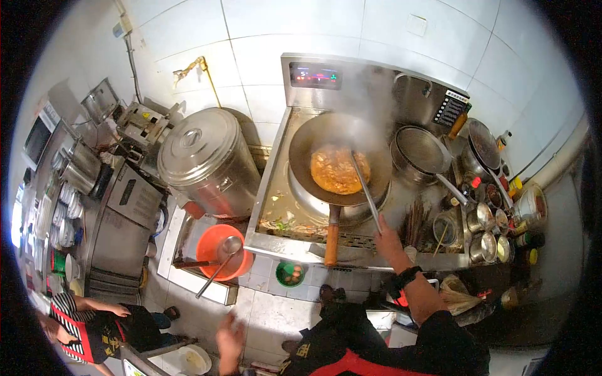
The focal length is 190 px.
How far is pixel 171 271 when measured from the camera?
1.137 metres

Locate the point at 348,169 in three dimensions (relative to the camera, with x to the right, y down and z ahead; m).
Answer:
(0.183, -0.087, 0.766)

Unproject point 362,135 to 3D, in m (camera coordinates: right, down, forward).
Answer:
(0.226, -0.211, 0.690)

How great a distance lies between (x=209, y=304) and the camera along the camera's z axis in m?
1.218

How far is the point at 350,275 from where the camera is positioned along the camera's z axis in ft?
4.256

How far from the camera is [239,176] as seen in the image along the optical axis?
110.0cm

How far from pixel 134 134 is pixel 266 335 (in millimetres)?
1741

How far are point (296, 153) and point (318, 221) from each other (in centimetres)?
26.7

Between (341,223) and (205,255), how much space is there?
96.7cm

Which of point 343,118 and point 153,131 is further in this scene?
point 153,131

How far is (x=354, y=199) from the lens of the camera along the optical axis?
73.0cm

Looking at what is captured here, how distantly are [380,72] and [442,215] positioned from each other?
70.2 centimetres

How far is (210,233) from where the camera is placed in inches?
46.59

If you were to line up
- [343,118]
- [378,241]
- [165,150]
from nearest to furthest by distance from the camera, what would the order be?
[378,241]
[343,118]
[165,150]

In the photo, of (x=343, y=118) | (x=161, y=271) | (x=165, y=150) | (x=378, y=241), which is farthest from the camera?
(x=161, y=271)

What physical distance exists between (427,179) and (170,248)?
71.64 inches

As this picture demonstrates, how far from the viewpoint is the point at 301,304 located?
1.220 metres

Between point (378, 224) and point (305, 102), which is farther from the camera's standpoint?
point (305, 102)

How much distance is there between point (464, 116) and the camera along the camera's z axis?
2.417ft

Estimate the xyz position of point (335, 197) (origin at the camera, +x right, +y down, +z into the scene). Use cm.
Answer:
(12.2, 2.7, 72.3)

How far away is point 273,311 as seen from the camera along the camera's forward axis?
3.959 feet

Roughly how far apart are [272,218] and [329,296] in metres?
0.878
